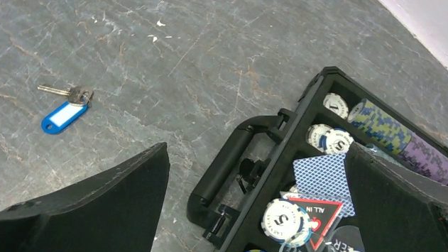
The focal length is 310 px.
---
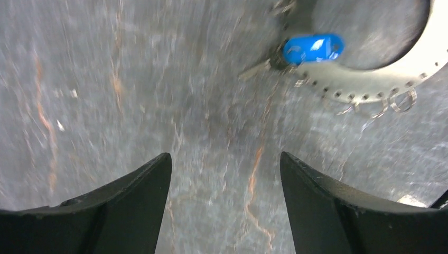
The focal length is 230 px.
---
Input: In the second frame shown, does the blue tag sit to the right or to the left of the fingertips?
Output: right
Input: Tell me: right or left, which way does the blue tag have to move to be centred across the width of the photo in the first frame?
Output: right
